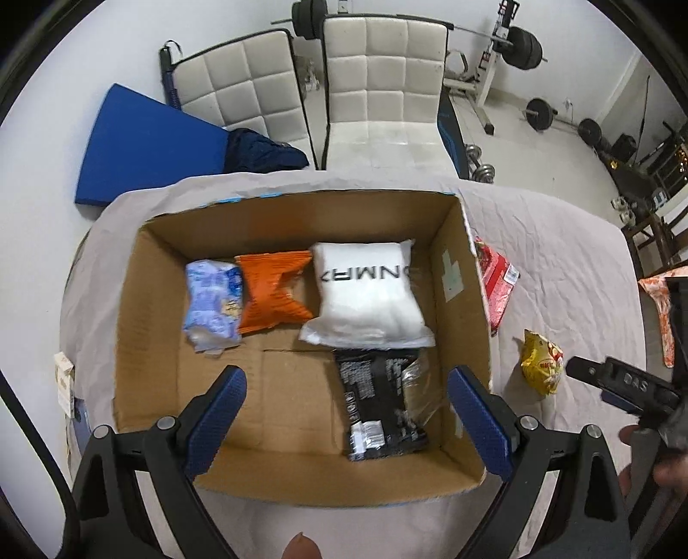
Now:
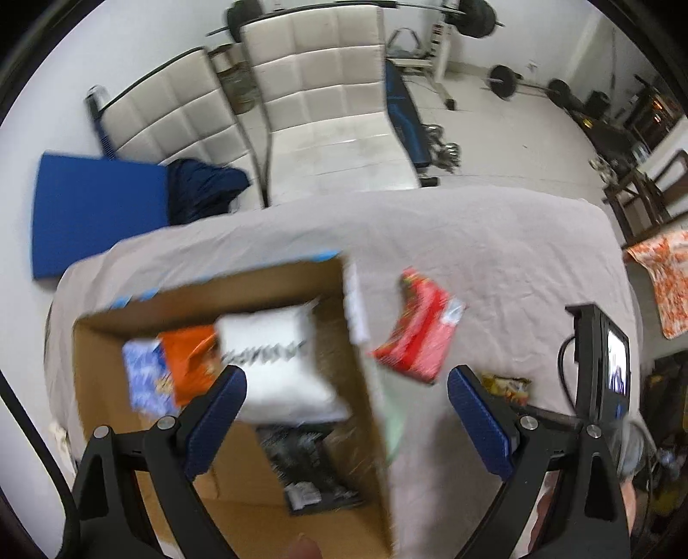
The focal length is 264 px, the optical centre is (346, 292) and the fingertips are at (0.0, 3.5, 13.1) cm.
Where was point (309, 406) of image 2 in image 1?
[402, 329]
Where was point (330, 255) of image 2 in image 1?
[449, 193]
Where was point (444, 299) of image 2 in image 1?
[505, 263]
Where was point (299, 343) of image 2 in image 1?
[404, 267]
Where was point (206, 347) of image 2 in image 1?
[297, 268]
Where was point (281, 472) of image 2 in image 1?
[353, 406]
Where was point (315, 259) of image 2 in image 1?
[435, 195]
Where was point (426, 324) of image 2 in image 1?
[492, 279]
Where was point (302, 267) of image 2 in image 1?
[420, 199]
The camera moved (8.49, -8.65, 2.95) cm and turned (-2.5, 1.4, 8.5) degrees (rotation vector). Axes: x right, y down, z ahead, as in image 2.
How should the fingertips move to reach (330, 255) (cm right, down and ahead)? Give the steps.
Same point in image 1: (449, 193)
Lens distortion: too large to triangulate
Estimated depth ≈ 19.0 cm
Right of the camera = (x - centre x) · depth / focal length = (330 - 346) · 19.0 / 264 = -1.2 cm
Down from the camera = (y - centre y) · depth / focal length = (255 - 292) · 19.0 / 264 = -2.7 cm
From the fingertips = (right, down, depth) - fingertips = (-1.2, -2.7, 19.0) - (0.0, 3.5, 13.1) = (-1.2, -6.2, 5.9) cm
Between the fingers? no
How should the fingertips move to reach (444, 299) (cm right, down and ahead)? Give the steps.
Same point in image 1: (505, 263)
Lens distortion: too large to triangulate
Estimated depth ≈ 26.9 cm
Right of the camera ≈ 10.5 cm
Down from the camera ≈ 0.7 cm
From the fingertips = (right, down, depth) - fingertips = (10.5, 0.7, 26.9) - (0.0, 3.5, 13.1) = (10.5, -2.8, 13.8) cm
Between the fingers? no
